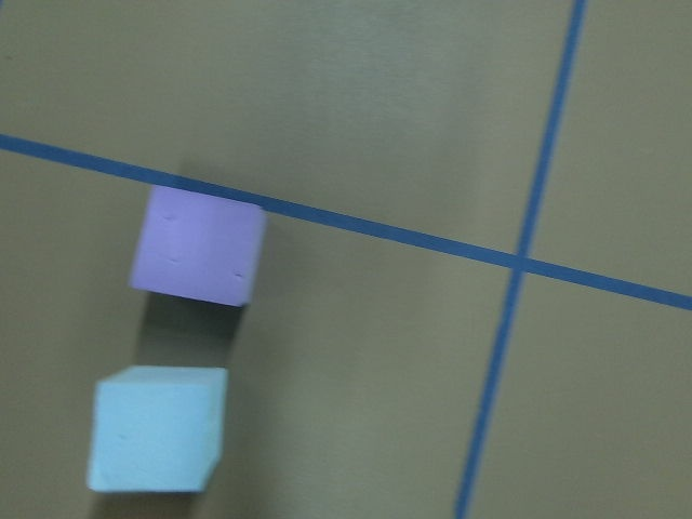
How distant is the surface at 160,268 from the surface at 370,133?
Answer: 0.176 meters
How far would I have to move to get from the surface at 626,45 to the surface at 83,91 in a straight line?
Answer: 0.407 meters
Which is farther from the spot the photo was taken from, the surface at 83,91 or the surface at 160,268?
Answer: The surface at 83,91
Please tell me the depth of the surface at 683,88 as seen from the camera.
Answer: 0.392 meters
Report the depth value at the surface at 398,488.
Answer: 0.360 meters
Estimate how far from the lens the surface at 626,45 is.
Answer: 0.389 meters
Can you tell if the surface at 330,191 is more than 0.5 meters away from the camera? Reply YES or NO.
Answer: NO
